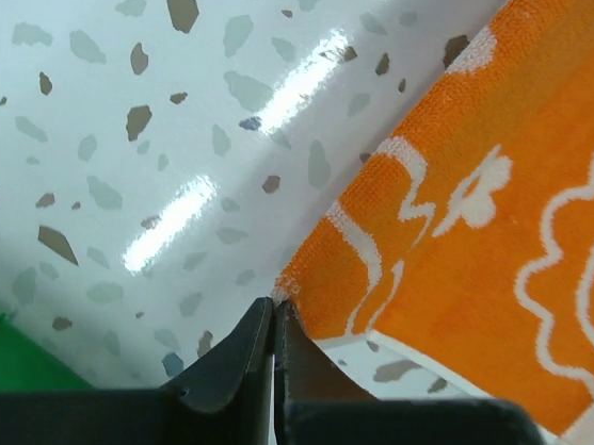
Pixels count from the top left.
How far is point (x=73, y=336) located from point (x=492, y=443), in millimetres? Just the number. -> 247
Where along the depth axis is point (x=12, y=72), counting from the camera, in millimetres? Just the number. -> 204
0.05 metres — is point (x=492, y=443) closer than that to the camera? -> yes
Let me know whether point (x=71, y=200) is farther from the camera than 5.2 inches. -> yes
